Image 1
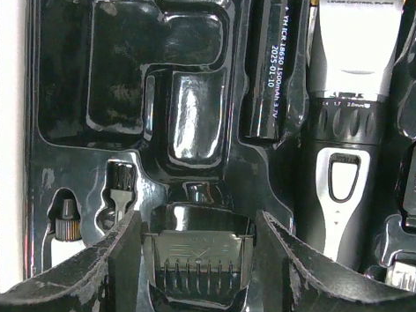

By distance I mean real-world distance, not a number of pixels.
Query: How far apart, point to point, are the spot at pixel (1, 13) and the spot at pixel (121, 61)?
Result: about 6.7 cm
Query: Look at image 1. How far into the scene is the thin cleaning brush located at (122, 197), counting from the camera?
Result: about 17.8 cm
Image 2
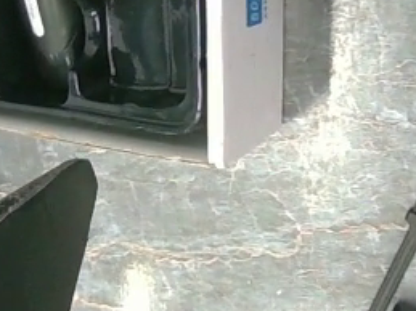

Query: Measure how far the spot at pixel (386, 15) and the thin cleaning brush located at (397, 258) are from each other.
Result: about 10.6 cm
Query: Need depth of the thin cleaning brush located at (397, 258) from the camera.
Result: about 27.3 cm
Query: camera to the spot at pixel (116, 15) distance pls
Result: about 26.1 cm
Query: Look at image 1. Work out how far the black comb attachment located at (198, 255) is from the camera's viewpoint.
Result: about 14.8 cm
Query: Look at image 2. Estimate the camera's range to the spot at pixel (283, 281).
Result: about 31.3 cm
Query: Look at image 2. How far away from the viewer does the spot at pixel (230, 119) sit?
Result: about 23.2 cm
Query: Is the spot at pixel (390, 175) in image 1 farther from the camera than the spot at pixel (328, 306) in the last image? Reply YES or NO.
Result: NO
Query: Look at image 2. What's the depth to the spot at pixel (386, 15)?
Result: about 24.5 cm
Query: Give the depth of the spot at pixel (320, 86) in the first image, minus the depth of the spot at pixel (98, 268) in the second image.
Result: -21.1 cm
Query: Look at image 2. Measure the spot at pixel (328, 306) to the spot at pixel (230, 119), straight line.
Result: about 12.2 cm
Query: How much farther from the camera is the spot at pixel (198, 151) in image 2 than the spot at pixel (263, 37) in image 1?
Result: 7.9 cm
